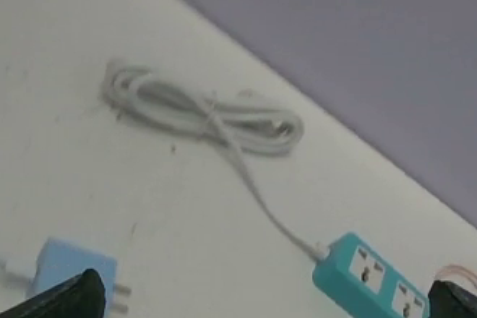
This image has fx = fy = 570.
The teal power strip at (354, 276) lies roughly 321 mm from the fingertips.
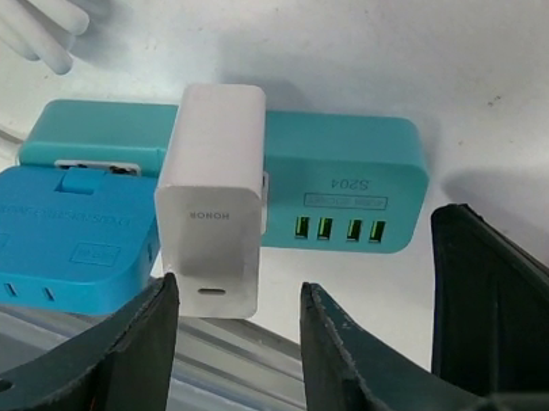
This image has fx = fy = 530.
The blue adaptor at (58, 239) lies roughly 64 mm from the fingertips.
